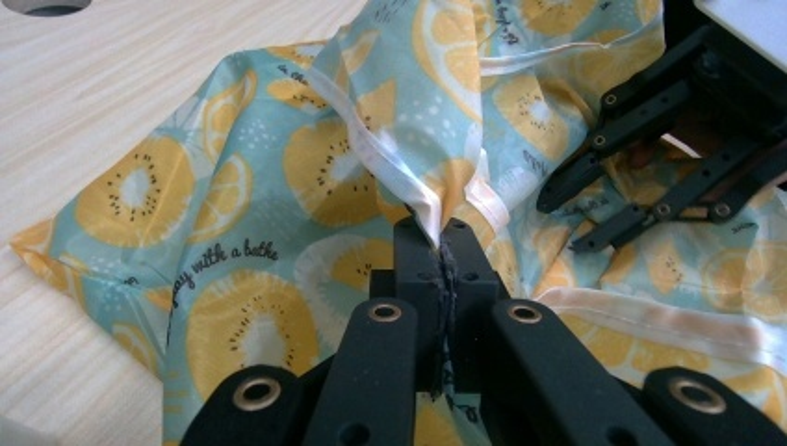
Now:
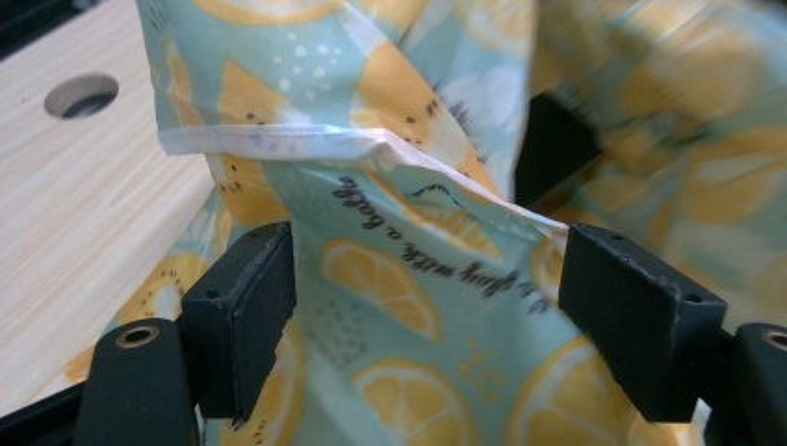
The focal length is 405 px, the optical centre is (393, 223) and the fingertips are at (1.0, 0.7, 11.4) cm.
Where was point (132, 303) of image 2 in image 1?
[97, 184]
